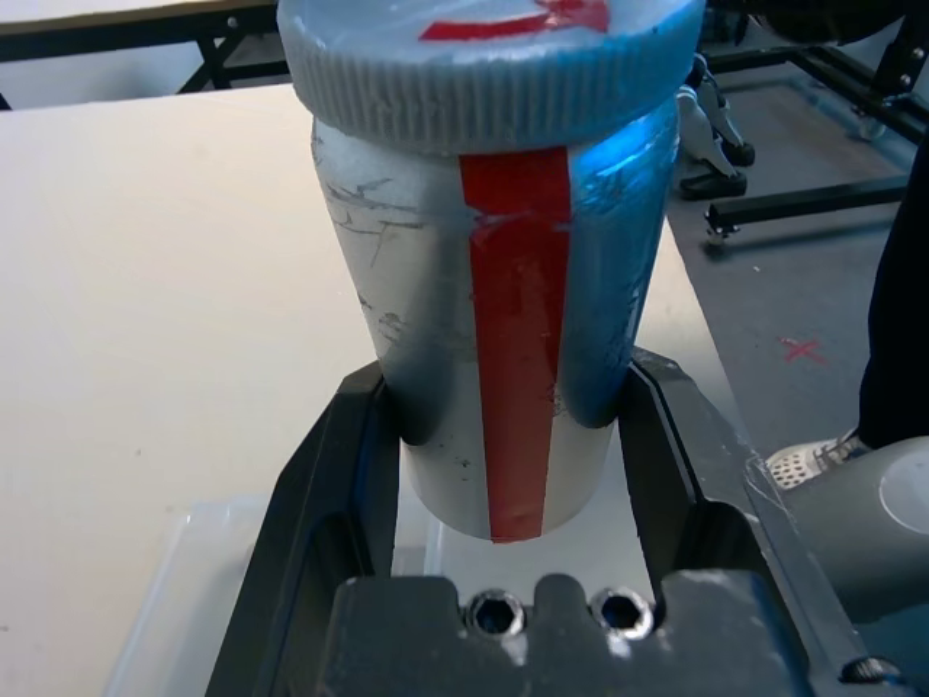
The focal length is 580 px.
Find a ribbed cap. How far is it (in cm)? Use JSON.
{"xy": [466, 76], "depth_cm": 5.7}
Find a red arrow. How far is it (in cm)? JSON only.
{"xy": [524, 25], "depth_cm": 5.8}
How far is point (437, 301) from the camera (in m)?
0.080
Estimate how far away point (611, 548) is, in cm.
22.8
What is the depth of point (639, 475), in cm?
10.2
